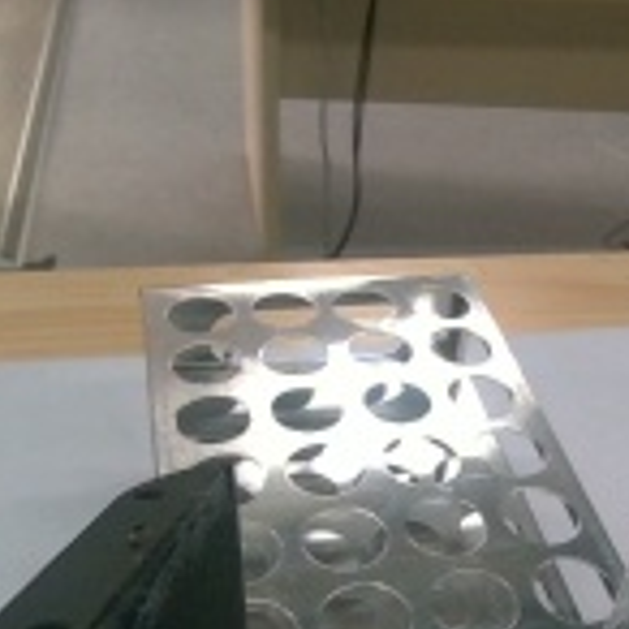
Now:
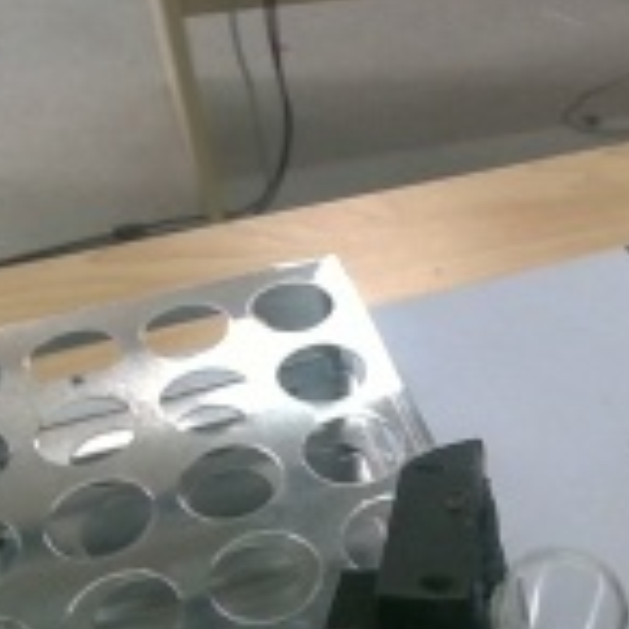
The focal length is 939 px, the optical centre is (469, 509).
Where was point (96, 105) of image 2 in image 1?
[178, 163]
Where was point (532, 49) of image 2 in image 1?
[583, 175]
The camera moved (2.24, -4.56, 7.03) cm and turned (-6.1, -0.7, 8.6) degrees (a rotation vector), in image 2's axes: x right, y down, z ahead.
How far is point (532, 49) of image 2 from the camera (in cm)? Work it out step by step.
Match in image 1: (583, 175)
Lens distortion: small
Corrected for the turn = (583, 175) rotated by (6.1, 0.7, -8.6) degrees = (539, 42)
Disparity in x = 539 - 532 = 7 px, too small to triangulate
Estimated depth ≈ 198.2 cm
